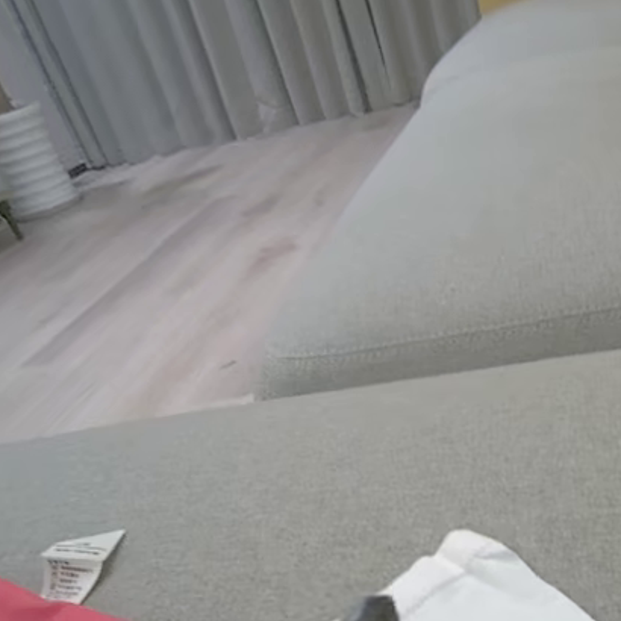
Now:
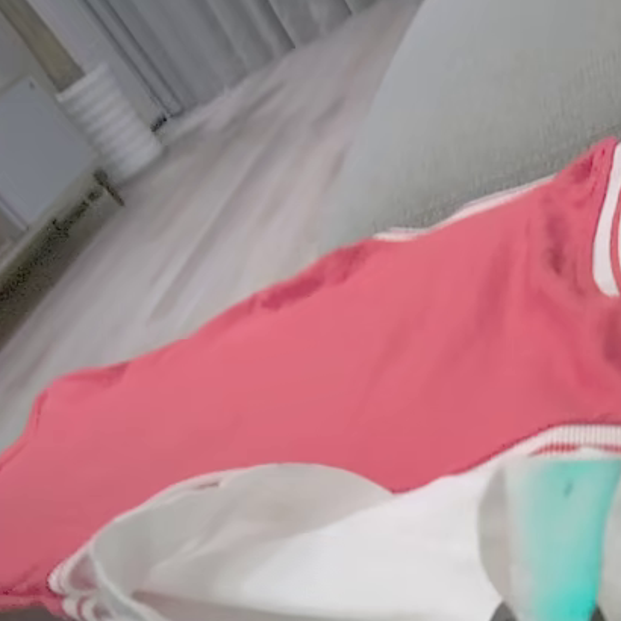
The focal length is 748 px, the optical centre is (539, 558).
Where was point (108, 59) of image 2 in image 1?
[41, 101]
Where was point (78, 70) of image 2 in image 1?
[7, 102]
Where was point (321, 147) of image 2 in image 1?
[249, 238]
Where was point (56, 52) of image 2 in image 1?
out of view
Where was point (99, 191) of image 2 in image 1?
out of view
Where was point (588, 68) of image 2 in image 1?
[546, 261]
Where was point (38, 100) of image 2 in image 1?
out of view
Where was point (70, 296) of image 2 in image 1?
out of view
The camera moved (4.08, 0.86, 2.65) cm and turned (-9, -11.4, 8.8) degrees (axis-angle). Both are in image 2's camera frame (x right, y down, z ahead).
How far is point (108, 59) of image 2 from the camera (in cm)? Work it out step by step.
Match in image 1: (41, 101)
Lens distortion: too large to triangulate
Depth ≈ 320.3 cm
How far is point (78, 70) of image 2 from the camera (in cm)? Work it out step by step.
Match in image 1: (7, 102)
Lens distortion: too large to triangulate
Depth ≈ 276.4 cm
